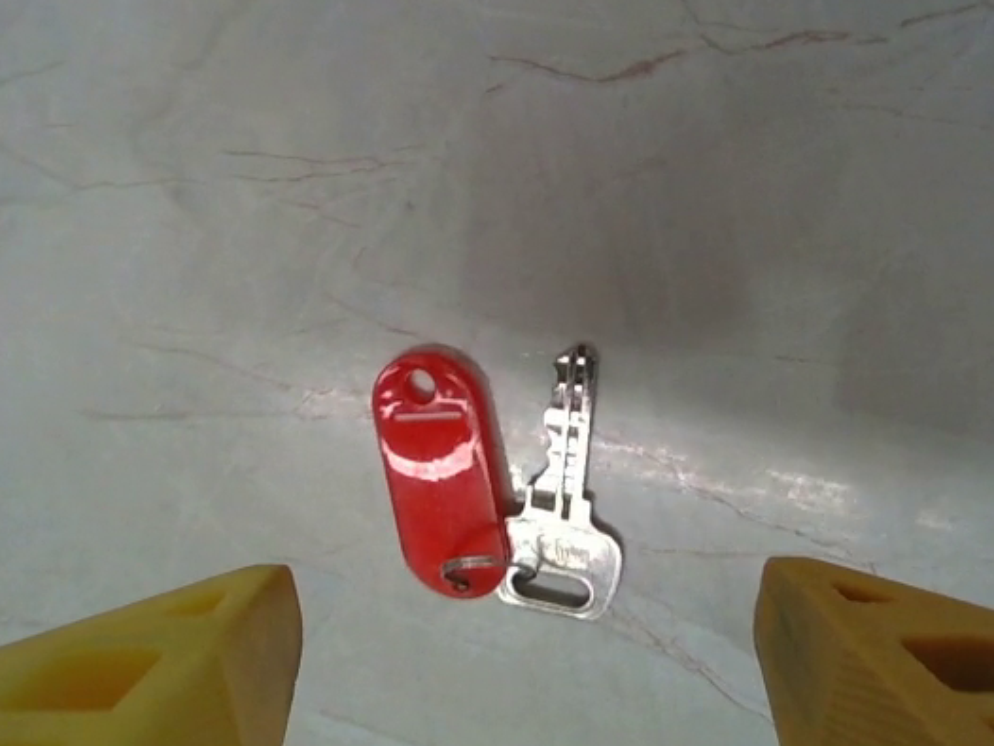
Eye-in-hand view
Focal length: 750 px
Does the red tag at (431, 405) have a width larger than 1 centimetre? Yes.
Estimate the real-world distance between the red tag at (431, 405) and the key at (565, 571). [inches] About 1.6 inches.
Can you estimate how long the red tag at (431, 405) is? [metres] About 0.049 metres.
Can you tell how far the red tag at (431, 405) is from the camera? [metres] About 0.135 metres.
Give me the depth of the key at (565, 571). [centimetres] About 13.8 centimetres.
